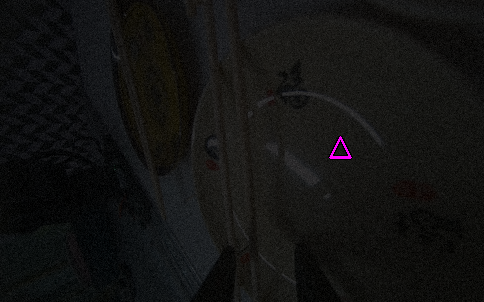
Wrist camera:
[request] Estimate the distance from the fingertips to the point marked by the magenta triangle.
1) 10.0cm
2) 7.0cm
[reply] 2) 7.0cm
